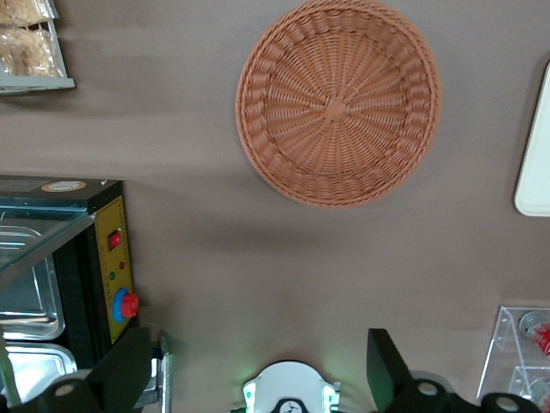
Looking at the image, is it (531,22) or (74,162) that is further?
(74,162)

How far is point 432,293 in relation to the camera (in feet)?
2.233

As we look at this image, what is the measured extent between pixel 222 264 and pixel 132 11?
428 mm

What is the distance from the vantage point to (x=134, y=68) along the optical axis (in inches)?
22.93

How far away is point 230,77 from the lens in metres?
0.579

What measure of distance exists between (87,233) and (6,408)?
46.3cm

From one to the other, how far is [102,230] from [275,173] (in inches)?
10.80

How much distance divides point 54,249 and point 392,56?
519 millimetres

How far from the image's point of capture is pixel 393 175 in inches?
22.26

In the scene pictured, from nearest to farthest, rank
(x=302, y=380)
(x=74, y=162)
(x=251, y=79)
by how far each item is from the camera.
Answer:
(x=251, y=79), (x=74, y=162), (x=302, y=380)

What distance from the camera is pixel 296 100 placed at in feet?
1.877

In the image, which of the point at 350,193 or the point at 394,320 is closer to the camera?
the point at 350,193

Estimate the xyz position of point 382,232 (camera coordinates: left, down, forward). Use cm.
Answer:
(-19.1, 4.6, 64.7)

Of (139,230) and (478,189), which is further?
(139,230)

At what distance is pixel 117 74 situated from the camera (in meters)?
0.587

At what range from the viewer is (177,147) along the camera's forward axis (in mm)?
617

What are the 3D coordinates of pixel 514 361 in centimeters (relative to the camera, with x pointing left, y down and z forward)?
(-48.6, 31.4, 71.9)

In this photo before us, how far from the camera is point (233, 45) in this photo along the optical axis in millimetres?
564

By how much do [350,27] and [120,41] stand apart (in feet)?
1.127

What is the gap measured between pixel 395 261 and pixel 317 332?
207 mm

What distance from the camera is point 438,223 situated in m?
0.637

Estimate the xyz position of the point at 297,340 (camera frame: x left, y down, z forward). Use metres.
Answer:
(-0.046, 0.266, 0.726)

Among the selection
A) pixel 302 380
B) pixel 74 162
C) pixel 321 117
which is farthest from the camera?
pixel 302 380
